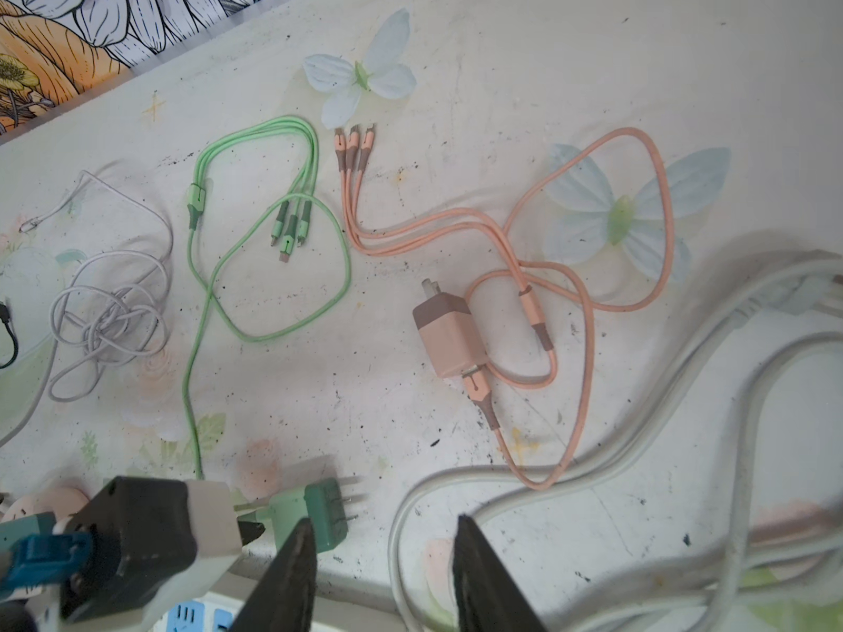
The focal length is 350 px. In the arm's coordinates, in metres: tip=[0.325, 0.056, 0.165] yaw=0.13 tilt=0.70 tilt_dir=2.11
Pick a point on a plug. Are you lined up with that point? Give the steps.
Plug: at (444, 321)
Where the gripper would land if lowered straight down: (461, 450)
Error right in the picture ~ -0.003 m
Error up in the picture ~ 0.076 m
Picture right, in the arm's axes = (cos(yaw), sin(yaw)) = (cos(0.13), sin(0.13)) = (0.992, 0.130)
Picture up, in the arm's axes = (-sin(yaw), cos(yaw)) = (-0.130, 0.992)
Move = error right * picture right + error up * picture up = -0.003 * (0.992, 0.130) + 0.076 * (-0.130, 0.992) = (-0.013, 0.075) m
New position = tip + move = (0.325, 0.056) + (-0.013, 0.075) = (0.312, 0.131) m
Distance to move = sqrt((-0.013)**2 + 0.075**2) = 0.076 m
Lined up (within 0.02 m)? 0.076 >= 0.02, so no
